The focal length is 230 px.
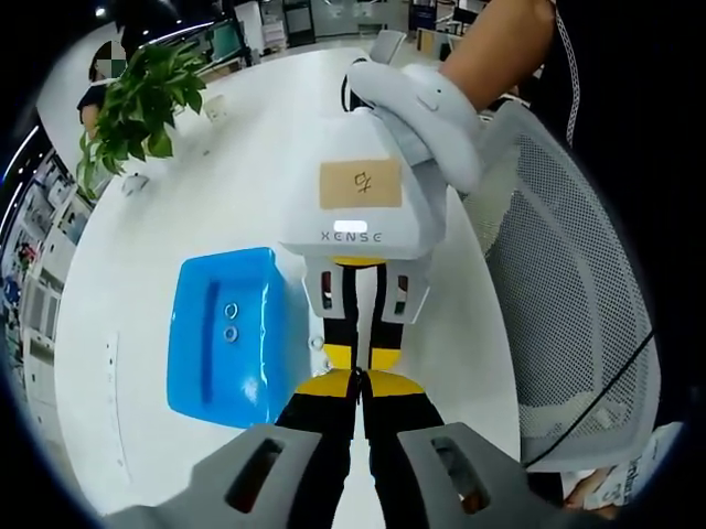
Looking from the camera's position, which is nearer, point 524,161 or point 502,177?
point 524,161

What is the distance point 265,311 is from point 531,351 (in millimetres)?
306

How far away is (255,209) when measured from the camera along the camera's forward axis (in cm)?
31.0

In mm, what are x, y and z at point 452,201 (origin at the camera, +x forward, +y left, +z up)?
(300, -134, 90)

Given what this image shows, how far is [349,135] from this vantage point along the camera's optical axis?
0.222 feet

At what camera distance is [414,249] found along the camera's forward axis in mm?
73

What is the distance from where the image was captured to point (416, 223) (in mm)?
69

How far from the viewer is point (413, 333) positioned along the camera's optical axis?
22.1cm

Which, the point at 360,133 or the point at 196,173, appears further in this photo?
the point at 196,173

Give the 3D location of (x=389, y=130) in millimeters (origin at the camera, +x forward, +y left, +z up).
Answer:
(67, -11, 44)

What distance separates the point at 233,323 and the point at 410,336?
0.193 metres

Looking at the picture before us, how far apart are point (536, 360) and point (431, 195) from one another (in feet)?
0.889

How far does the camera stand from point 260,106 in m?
0.515

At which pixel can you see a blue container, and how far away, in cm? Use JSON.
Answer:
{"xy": [200, 343], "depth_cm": 21.2}

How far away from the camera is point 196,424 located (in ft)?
0.565

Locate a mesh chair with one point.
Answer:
(563, 287)

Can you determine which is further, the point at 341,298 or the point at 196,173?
the point at 196,173

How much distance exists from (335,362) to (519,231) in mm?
272

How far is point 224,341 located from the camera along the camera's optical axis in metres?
0.220
